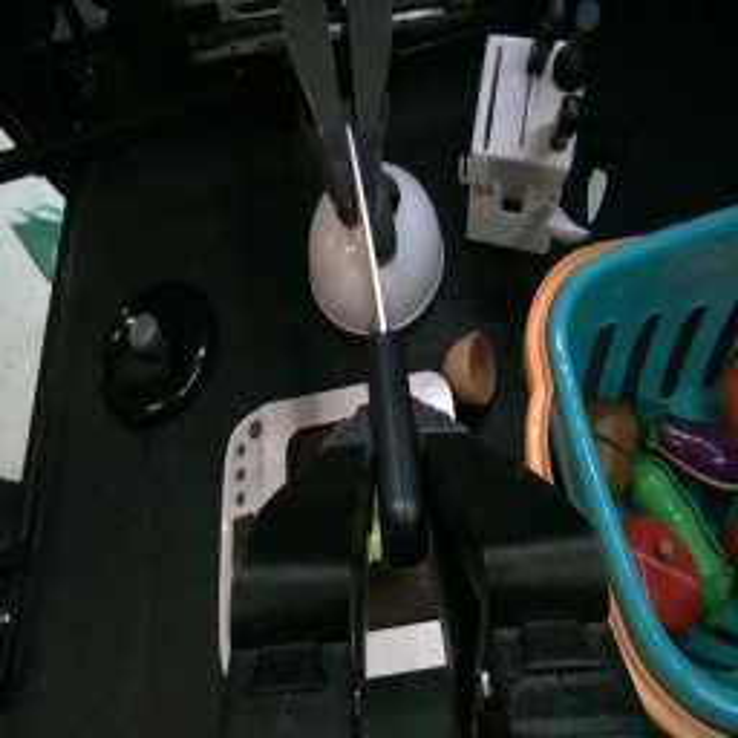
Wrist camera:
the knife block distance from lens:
281mm.
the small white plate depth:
Small white plate not visible.
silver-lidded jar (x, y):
Not in the image.
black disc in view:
YES.
